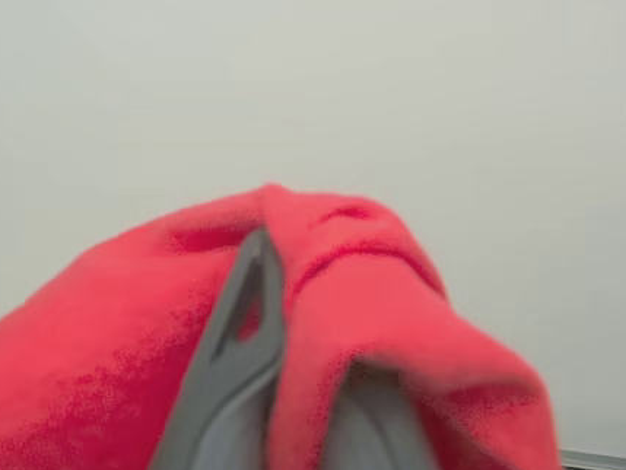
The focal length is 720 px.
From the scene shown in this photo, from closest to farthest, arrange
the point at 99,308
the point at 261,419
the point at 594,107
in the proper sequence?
the point at 261,419
the point at 99,308
the point at 594,107

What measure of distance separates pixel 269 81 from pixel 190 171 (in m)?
0.115

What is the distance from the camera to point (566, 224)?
0.603 m

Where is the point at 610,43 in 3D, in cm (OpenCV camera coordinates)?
(22.1, -14.3, 53.0)

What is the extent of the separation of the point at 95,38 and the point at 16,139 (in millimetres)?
136

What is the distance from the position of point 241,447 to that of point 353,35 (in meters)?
0.526

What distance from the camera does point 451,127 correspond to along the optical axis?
58.2 centimetres

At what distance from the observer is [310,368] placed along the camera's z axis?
75 millimetres

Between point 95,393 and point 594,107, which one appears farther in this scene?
point 594,107

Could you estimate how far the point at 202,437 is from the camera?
0.070 m

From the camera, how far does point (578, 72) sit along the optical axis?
543mm

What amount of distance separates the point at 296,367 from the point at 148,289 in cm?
3.3

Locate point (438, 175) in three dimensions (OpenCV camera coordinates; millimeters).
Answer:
(105, -50, 604)

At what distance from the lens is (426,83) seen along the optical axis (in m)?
0.569

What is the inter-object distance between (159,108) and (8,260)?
25.4 centimetres

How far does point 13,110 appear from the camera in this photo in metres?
0.651

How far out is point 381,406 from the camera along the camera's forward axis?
7.3 cm

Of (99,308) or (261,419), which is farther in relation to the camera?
(99,308)

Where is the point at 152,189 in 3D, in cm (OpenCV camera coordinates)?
(-15.0, -4.3, 66.2)

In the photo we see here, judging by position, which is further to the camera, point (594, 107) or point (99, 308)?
point (594, 107)

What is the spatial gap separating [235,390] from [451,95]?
525 mm

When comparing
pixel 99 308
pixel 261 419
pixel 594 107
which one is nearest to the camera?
pixel 261 419

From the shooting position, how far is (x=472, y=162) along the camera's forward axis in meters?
0.592
